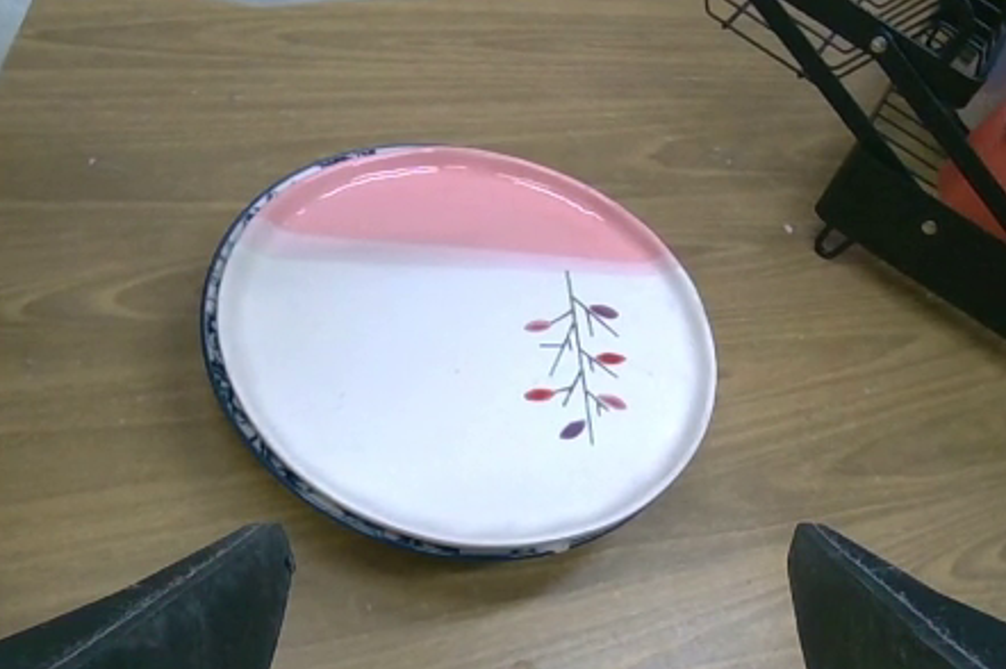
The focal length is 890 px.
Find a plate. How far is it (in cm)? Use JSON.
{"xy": [456, 342], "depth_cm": 37.3}
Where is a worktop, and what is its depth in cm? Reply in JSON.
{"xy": [934, 467], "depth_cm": 47.2}
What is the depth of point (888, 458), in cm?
46.5
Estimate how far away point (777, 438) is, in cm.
45.1
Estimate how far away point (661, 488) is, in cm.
34.9
